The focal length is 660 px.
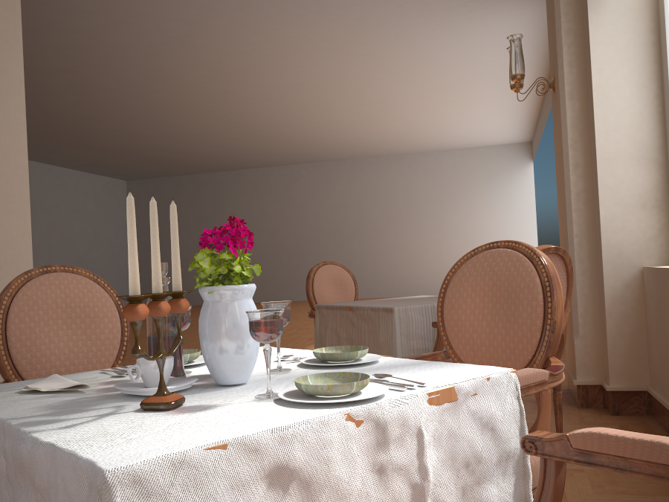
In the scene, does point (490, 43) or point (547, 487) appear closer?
point (547, 487)

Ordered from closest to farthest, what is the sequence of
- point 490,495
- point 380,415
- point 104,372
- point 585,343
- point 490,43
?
point 380,415, point 490,495, point 104,372, point 585,343, point 490,43

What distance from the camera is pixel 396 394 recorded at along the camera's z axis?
3.30 ft

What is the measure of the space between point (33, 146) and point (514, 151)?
473 inches

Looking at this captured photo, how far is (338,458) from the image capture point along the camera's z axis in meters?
0.89

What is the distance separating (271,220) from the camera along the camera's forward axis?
64.0 feet

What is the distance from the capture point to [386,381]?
3.70ft

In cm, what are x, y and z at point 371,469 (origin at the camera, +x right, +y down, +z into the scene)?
(5, 31, 94)

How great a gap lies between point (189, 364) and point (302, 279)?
1786 centimetres

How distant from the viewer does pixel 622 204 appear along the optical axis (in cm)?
359

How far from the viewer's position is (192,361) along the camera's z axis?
1.49 meters

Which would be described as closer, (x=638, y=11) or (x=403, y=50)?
(x=638, y=11)

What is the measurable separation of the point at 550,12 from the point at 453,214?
14194 millimetres

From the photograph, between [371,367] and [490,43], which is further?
[490,43]

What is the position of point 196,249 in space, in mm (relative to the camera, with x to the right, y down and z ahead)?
(-4218, -44, 20093)

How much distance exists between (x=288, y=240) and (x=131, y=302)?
18.5 m

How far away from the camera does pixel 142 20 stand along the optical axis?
7980mm

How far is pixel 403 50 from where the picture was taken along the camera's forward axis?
968 cm

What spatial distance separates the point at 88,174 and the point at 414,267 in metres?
9.66

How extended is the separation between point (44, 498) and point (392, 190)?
59.3 feet

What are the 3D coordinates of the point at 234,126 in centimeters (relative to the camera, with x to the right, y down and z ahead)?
(-211, -263, 1392)

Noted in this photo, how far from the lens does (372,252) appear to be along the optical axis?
18.7 metres

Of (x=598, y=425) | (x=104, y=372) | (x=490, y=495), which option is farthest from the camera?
(x=598, y=425)
